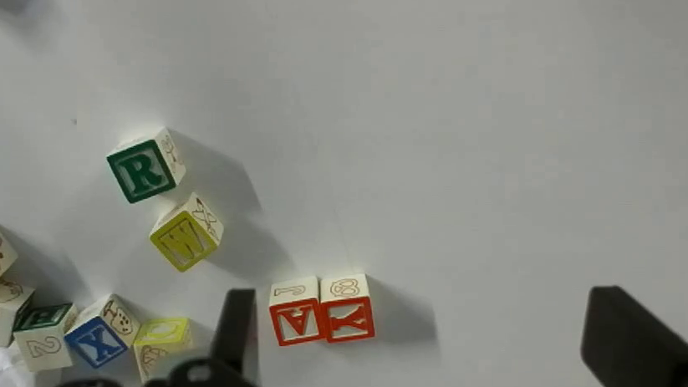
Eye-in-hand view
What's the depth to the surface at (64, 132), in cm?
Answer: 35.7
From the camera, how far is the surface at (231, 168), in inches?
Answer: 14.6
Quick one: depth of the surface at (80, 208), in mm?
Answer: 373
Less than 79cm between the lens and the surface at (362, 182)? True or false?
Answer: True.
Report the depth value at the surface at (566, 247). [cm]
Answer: 40.3
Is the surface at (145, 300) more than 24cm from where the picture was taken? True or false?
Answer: True.
